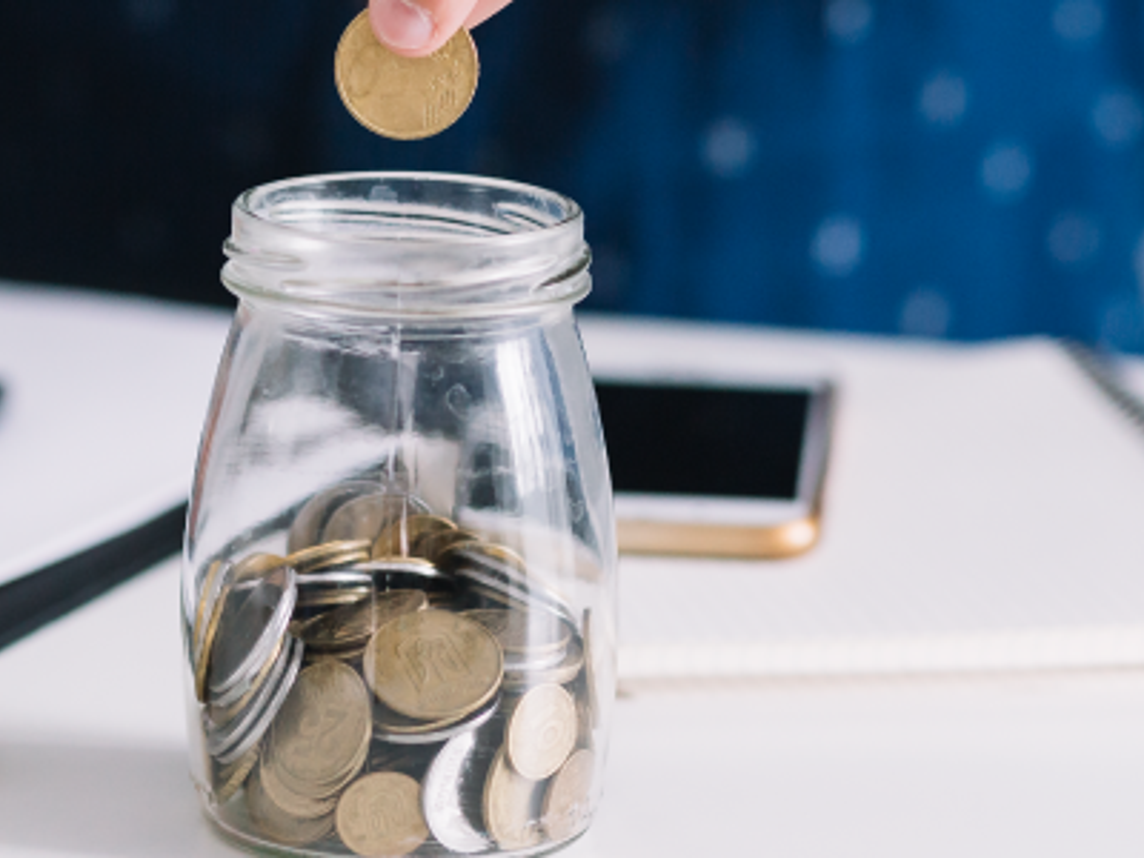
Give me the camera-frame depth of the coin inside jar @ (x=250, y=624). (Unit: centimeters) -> 45.9 cm
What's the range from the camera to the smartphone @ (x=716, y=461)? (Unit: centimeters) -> 64.2 cm
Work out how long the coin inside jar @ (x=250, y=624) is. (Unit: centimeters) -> 2.5 cm
